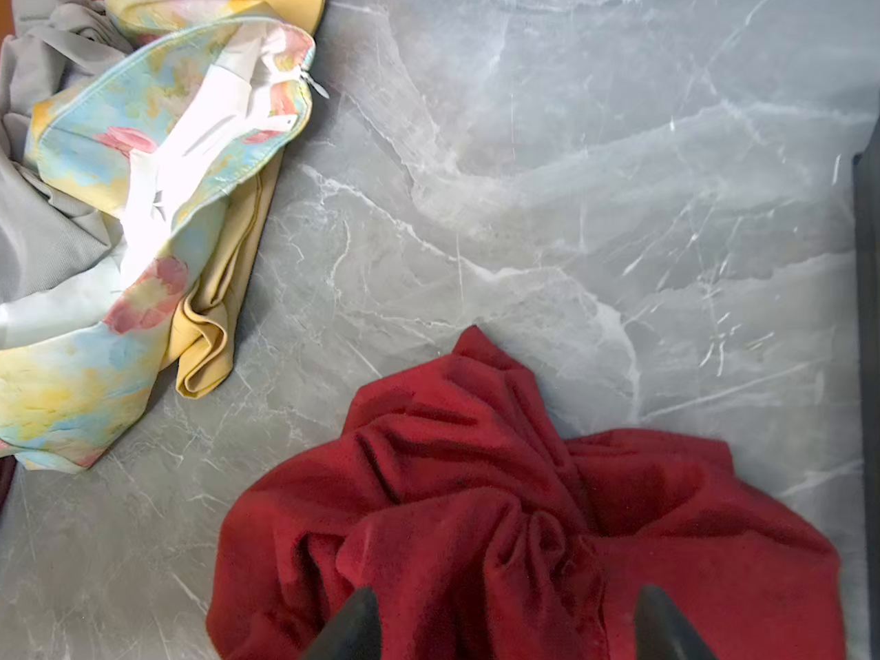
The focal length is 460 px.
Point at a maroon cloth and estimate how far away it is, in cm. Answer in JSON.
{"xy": [505, 531], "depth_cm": 13.9}
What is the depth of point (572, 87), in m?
0.250
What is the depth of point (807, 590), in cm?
13.1
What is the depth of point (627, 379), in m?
0.201
